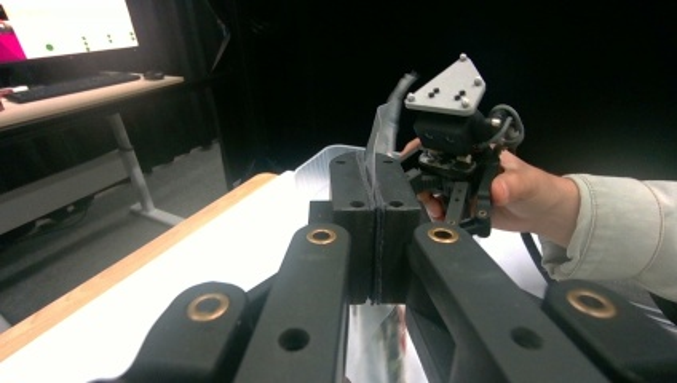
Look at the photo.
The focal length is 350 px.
What is the depth value of pixel [205, 152]? Report lengths in m. Number only.
Answer: 2.71
what depth is pixel [133, 16] at
Report lengths in m. Number only.
Answer: 1.63
Please determine how far apart pixel [261, 21] and pixel [125, 142] are. Report lengths in m. Number only.
Answer: 0.94
Which sits further from the lens, pixel [261, 21] or pixel [160, 185]?
Answer: pixel [160, 185]
Order pixel [463, 71] and pixel [158, 280] by distance to the camera: which is closest?
Answer: pixel [463, 71]
Next, the distance between pixel [158, 280] and pixel [463, 71]. Report lengths in m. Number only.
Answer: 0.45
